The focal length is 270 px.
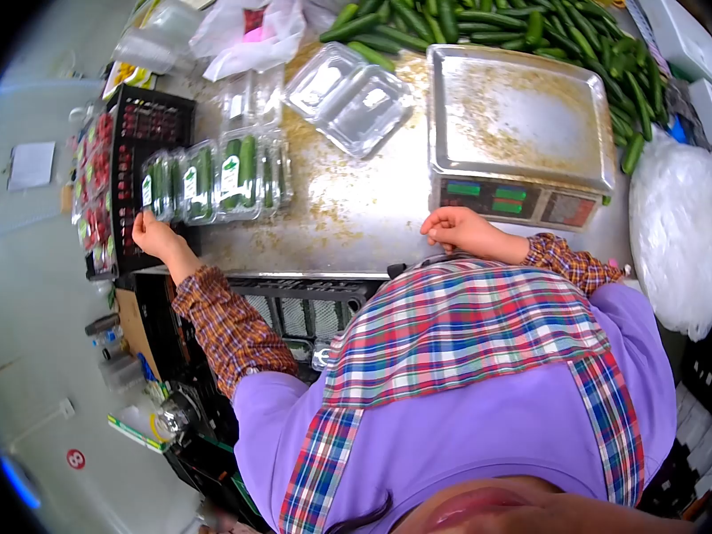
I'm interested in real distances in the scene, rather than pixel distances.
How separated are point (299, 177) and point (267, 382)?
0.43 m

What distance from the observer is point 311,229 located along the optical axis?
57.3 cm

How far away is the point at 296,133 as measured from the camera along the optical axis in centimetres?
54.1

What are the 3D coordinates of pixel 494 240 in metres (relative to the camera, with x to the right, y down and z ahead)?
(0.187, -0.037, 0.335)

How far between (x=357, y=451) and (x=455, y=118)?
1.466 feet

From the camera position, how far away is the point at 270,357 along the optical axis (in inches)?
13.89

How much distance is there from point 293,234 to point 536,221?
498 mm

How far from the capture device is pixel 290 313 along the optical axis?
0.80 m

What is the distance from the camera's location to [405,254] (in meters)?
0.53

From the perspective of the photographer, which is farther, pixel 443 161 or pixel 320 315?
pixel 320 315

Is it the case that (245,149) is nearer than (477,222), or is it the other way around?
(477,222)

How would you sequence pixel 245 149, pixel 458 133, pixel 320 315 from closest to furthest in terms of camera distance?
pixel 458 133
pixel 245 149
pixel 320 315

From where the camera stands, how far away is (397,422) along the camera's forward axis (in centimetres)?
17.7

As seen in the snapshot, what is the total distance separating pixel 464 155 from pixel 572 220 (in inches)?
9.89

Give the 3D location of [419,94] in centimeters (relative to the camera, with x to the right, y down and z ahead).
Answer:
(12.1, -34.5, 45.2)

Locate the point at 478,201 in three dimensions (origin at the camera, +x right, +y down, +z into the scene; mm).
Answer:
(210, -114, 427)

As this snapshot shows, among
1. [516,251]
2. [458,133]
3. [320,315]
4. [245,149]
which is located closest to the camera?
[516,251]

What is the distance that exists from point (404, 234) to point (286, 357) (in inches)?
12.29

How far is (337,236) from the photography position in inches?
22.08

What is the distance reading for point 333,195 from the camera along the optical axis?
0.55m

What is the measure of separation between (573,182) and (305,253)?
541 mm

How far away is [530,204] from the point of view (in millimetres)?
395
